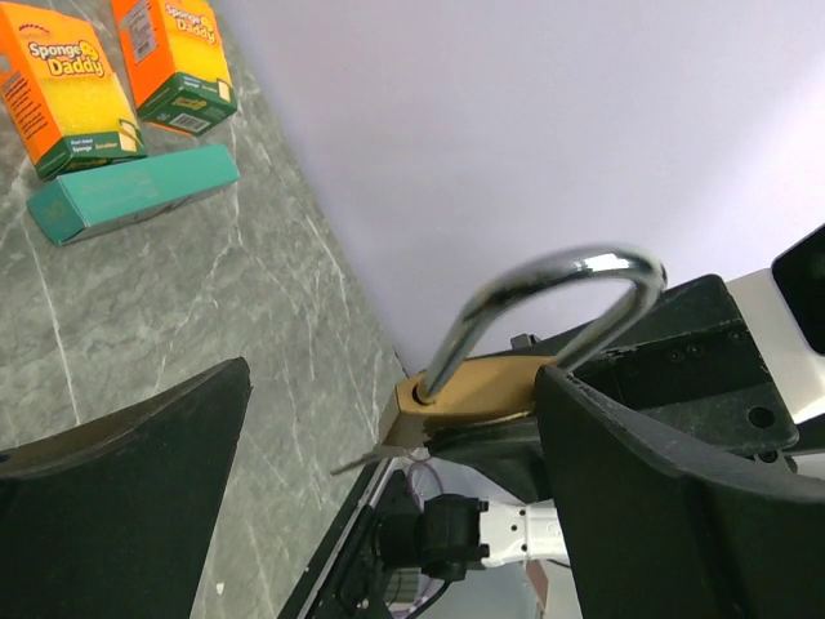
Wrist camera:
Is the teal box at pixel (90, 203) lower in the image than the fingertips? No
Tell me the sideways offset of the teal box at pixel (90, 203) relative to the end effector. Left 23.7 cm
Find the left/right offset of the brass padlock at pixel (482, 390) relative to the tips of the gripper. Right 2.9 cm
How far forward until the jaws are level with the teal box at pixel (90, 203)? ~21.8 cm
